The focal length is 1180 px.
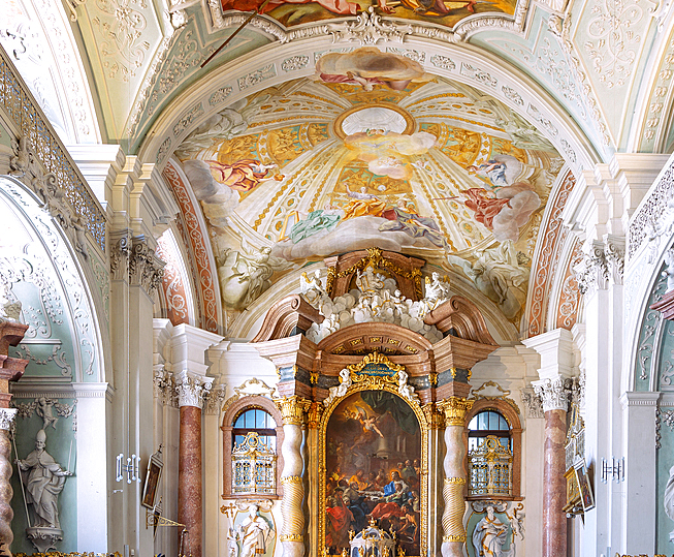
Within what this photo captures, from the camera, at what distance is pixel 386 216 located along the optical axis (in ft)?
86.7

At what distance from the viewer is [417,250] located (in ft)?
89.4

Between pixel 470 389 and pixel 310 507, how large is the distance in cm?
438

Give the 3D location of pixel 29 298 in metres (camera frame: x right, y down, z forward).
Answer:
(-4.31, 0.27, 16.65)

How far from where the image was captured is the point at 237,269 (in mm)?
26879

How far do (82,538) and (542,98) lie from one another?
9.86m

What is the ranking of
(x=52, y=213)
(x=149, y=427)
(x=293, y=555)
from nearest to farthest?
1. (x=52, y=213)
2. (x=149, y=427)
3. (x=293, y=555)

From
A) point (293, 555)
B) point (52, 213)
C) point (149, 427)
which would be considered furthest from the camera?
point (293, 555)

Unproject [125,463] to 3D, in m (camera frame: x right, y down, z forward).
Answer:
(-3.17, 2.77, 17.81)

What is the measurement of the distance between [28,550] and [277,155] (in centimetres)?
1018

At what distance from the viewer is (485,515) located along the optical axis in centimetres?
2562

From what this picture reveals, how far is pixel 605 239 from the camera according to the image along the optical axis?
60.3 ft

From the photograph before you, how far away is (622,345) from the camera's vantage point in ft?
58.5

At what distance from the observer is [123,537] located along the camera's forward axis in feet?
58.3

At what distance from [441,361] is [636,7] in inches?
440

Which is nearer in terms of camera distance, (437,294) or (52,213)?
(52,213)

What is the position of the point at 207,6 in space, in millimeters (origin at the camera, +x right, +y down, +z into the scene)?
(-1941, -4086, 17690)

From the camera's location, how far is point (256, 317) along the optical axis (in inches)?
1081

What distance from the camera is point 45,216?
1490 centimetres

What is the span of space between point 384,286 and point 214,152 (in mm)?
5438

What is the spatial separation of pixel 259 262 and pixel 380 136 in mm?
4755

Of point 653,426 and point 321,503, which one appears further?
point 321,503

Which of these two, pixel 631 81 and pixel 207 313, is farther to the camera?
pixel 207 313
